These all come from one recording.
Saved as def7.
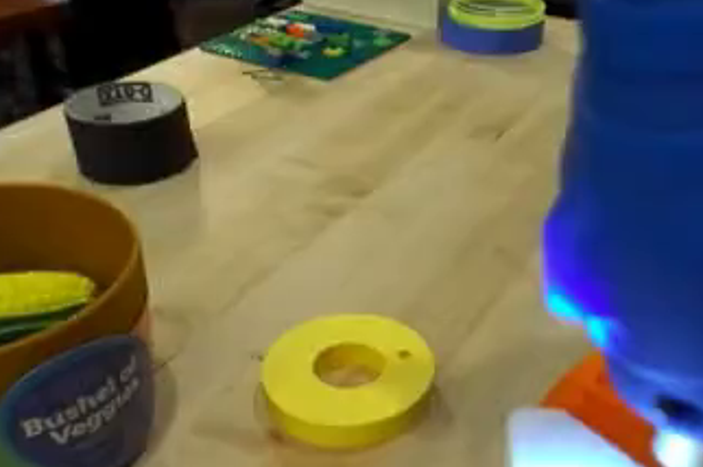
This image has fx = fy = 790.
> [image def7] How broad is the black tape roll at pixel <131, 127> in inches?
3.3 inches
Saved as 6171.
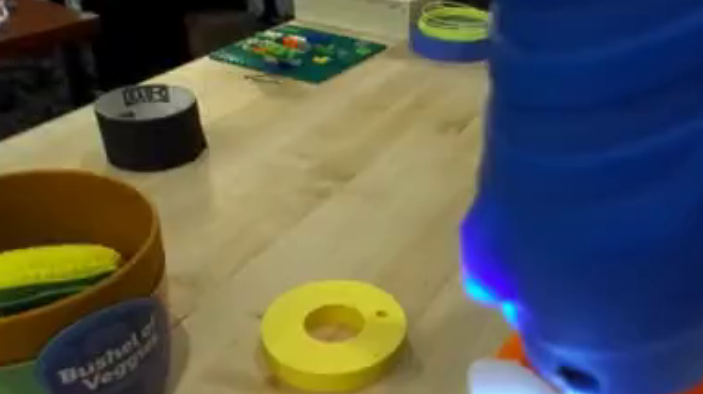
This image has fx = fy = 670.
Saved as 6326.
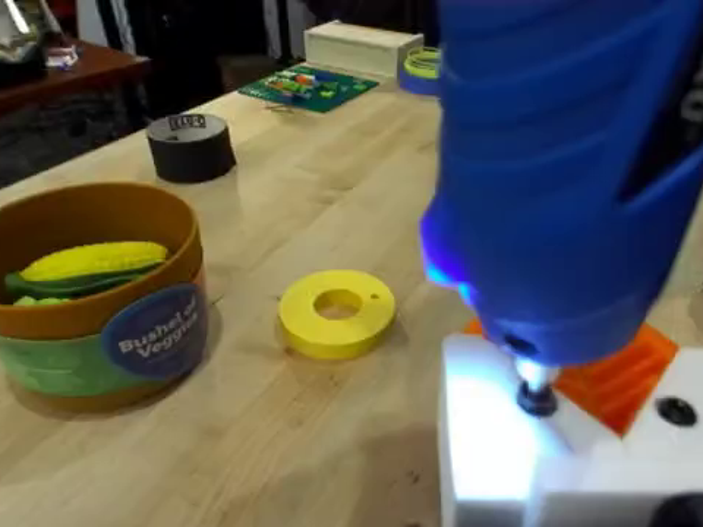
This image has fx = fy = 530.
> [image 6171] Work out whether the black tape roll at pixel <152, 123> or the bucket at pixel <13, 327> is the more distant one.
The black tape roll
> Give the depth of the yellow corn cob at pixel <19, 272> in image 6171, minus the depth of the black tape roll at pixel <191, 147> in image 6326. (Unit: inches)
-8.7 inches
